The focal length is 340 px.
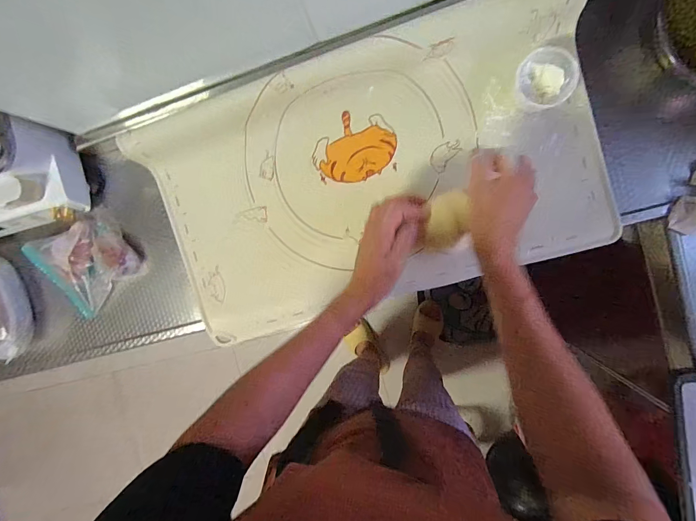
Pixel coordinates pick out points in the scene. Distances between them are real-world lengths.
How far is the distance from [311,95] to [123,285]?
1.553 ft

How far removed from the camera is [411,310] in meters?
1.35

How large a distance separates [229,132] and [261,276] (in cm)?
24.3

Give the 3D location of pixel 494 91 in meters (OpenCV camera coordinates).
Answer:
(0.221, -0.255, 0.519)

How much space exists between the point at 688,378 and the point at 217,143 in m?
0.81

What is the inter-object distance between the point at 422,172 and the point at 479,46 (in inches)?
7.46

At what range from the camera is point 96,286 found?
606mm

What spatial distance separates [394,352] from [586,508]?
1099 millimetres

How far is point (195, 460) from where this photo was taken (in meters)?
0.34

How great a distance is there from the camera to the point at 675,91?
0.48 m

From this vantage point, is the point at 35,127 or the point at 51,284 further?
the point at 51,284

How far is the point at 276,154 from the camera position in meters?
0.57

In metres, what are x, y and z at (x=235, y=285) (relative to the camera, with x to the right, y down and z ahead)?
(-0.198, 0.044, 0.605)

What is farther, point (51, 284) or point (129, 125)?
point (51, 284)

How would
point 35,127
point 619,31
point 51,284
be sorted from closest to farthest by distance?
1. point 619,31
2. point 35,127
3. point 51,284

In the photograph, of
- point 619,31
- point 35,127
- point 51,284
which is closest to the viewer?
point 619,31

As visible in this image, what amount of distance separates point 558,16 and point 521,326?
0.44m

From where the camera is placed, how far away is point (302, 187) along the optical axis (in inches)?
22.52

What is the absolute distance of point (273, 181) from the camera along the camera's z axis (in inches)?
22.79

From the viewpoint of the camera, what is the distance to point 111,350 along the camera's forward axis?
64.8cm

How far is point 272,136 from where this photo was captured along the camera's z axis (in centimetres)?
56.4

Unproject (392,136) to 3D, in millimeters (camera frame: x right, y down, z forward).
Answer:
(72, -196, 546)

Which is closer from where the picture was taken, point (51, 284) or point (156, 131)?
point (156, 131)
